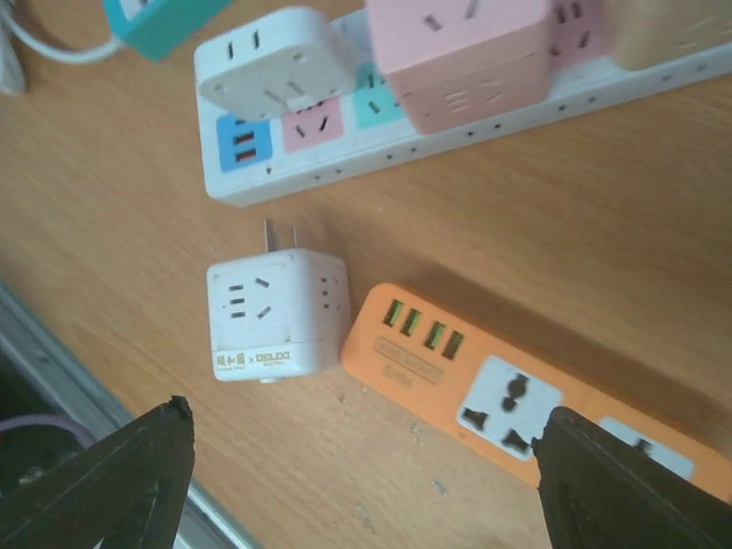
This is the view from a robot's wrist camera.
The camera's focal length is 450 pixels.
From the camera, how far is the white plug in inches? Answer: 7.3
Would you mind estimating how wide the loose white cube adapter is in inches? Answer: 2.8
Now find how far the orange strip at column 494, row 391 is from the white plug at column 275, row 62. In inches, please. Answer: 6.5
